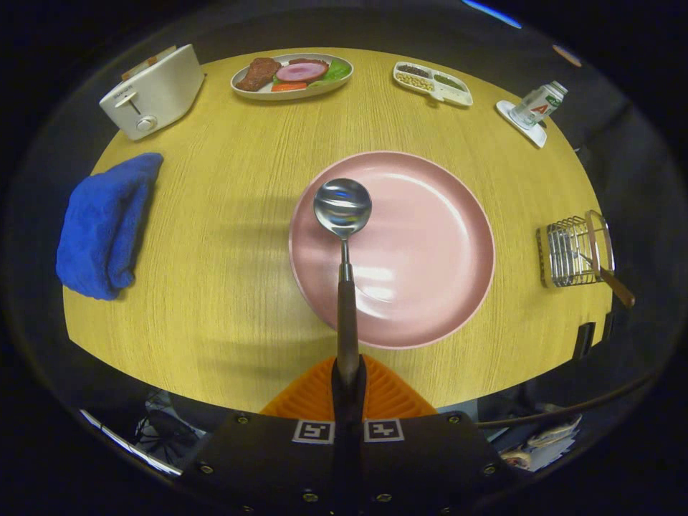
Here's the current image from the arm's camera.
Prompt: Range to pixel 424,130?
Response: 0.273 meters

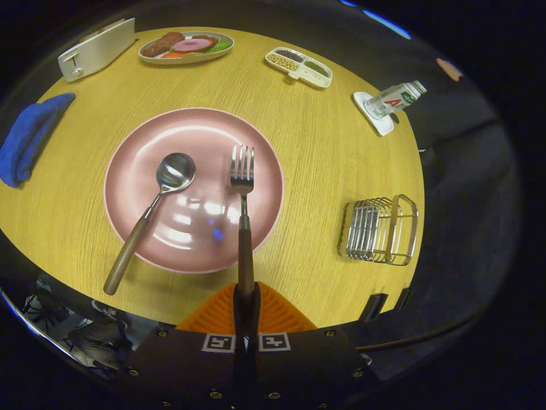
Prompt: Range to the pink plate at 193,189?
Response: 0.200 meters

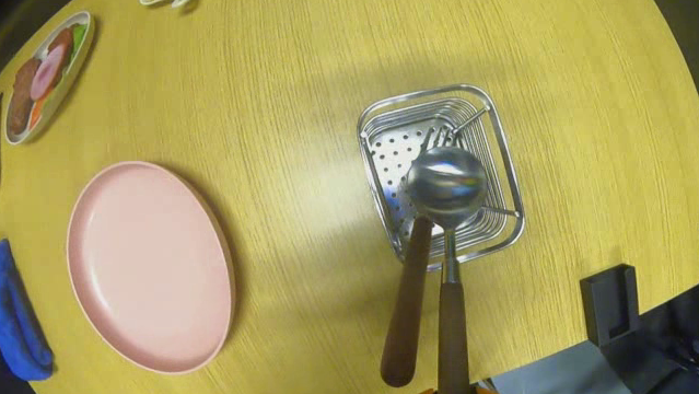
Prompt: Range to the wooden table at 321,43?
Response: 0.301 meters

